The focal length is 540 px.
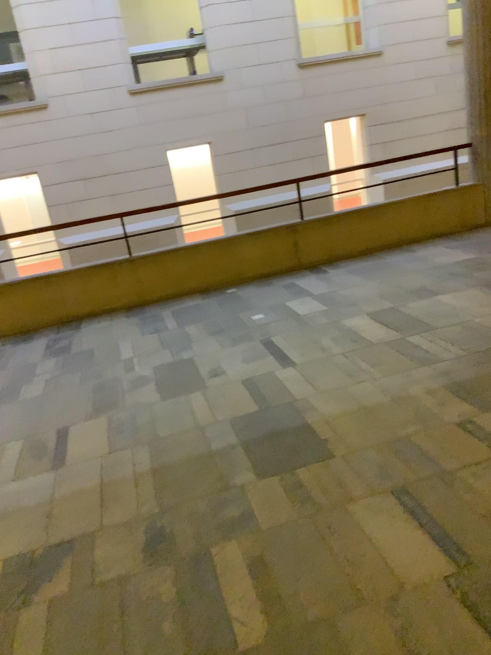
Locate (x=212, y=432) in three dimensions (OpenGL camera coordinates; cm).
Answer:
(-16, -58, -280)

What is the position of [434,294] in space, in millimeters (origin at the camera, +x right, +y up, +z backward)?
(1485, 203, -4250)

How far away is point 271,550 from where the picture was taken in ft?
6.34

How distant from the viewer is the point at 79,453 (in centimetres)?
282

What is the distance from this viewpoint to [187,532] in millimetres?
2100

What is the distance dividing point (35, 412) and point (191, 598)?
6.61 feet

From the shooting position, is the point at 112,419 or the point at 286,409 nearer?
the point at 286,409

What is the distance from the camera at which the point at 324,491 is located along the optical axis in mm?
2184

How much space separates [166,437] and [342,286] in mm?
2625

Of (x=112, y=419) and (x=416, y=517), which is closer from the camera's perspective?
(x=416, y=517)

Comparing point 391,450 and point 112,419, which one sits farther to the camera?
point 112,419

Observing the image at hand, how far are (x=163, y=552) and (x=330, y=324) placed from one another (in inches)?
91.4

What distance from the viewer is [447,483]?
2.09 meters

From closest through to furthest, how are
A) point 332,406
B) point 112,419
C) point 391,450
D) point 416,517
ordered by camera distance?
1. point 416,517
2. point 391,450
3. point 332,406
4. point 112,419

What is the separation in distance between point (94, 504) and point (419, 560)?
1.36 metres

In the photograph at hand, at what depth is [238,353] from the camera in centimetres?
376

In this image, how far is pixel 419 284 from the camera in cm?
457

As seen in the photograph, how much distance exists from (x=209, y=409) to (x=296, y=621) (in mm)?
1529

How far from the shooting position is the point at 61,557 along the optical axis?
81.6 inches

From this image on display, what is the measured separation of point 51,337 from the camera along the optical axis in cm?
491

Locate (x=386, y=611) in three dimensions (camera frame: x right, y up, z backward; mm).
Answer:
(418, -858, -1606)

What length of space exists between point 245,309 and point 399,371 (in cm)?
191

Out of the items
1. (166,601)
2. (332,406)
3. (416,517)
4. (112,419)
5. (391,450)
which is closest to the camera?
(166,601)
